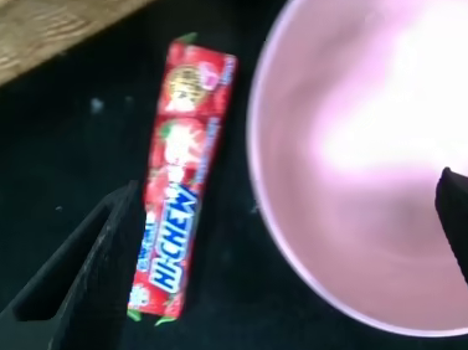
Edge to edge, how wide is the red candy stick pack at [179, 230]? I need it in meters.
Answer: 0.025 m.
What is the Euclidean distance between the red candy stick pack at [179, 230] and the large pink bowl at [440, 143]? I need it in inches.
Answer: 5.3 in.
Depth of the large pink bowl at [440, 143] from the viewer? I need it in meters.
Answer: 0.199 m.
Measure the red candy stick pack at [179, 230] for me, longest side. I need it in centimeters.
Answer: 12.4 cm.
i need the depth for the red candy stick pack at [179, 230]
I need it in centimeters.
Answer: 18.1 cm.
